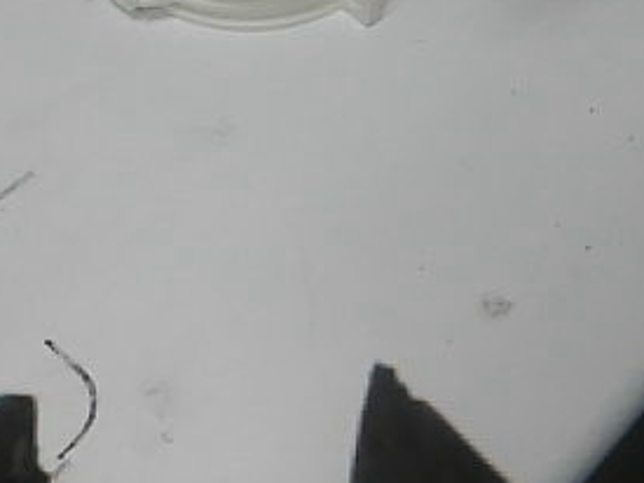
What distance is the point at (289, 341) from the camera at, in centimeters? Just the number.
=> 38.0
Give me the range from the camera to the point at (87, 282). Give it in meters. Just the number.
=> 0.387
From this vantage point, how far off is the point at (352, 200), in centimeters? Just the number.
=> 41.3
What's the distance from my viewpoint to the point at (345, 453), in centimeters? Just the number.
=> 35.8
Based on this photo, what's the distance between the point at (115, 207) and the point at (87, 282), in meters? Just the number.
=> 0.032
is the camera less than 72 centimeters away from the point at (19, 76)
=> Yep.
